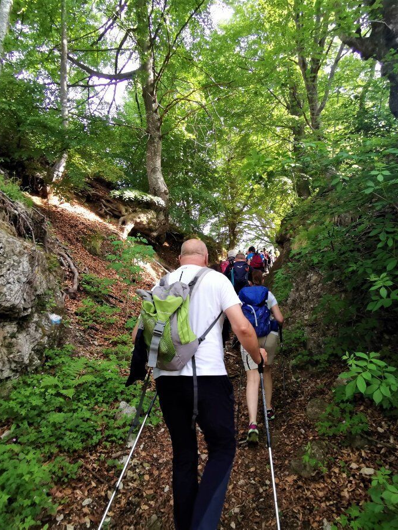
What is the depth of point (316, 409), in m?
3.707
